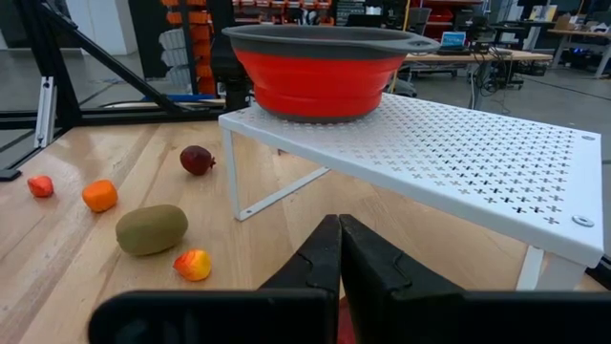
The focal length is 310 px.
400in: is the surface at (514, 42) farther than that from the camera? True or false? false
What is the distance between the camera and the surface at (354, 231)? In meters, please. 0.09m
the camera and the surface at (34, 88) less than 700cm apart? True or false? true
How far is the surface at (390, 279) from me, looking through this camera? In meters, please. 0.06m
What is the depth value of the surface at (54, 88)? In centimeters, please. 62cm
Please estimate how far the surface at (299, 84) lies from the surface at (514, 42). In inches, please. 197in
